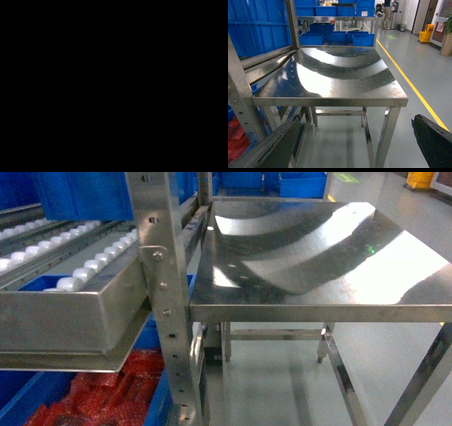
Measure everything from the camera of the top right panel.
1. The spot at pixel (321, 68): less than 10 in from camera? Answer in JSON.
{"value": false}
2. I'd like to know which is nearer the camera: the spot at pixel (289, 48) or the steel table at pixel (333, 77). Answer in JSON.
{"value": "steel table at pixel (333, 77)"}
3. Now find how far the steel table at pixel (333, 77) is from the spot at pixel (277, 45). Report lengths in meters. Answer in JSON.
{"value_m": 0.489}
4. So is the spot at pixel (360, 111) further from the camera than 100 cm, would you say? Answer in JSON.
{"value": true}
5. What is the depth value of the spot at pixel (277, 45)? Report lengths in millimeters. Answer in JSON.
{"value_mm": 869}
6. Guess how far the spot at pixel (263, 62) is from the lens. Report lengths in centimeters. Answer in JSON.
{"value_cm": 66.0}
